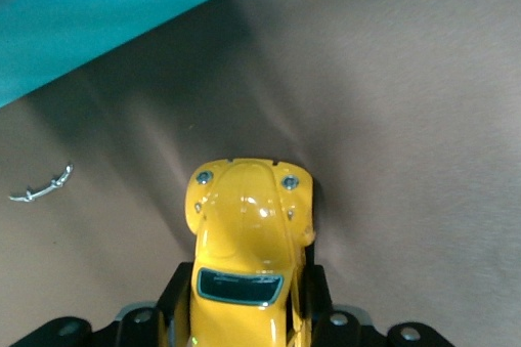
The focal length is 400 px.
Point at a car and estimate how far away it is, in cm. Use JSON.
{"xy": [248, 205], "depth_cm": 14.0}
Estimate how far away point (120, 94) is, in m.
0.167
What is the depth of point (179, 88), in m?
0.161
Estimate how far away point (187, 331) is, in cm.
14.3
